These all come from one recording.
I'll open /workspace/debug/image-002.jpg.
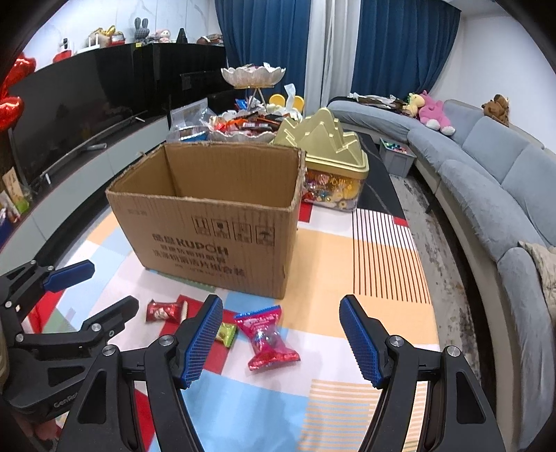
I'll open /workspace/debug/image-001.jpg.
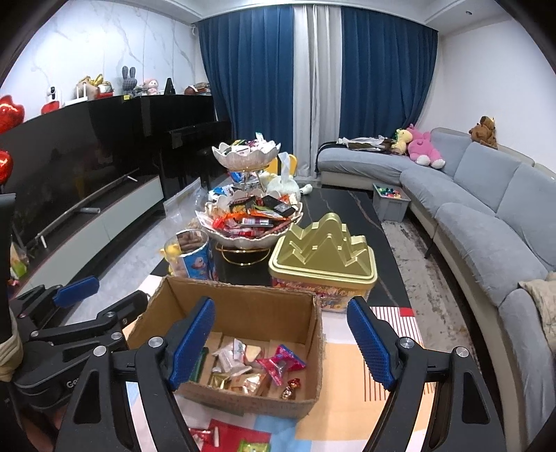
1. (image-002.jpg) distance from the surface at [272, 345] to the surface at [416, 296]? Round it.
Around 0.24 m.
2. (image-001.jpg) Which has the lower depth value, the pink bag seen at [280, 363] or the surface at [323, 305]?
The pink bag seen at [280, 363].
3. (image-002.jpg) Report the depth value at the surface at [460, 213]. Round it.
Around 0.75 m.
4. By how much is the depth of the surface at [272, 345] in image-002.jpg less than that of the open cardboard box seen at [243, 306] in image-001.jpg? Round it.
0.10 m.
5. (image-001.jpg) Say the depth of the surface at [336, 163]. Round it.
Around 1.71 m.
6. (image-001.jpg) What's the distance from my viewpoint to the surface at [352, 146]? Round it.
Around 1.81 m.
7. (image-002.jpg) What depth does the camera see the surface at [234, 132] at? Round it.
Around 0.48 m.
